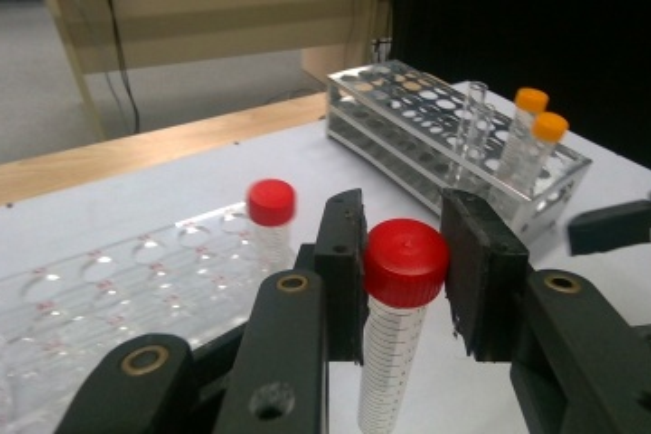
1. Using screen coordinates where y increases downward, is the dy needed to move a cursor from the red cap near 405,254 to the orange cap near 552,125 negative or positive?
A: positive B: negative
B
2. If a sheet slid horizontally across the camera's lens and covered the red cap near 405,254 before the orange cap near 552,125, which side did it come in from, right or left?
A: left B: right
A
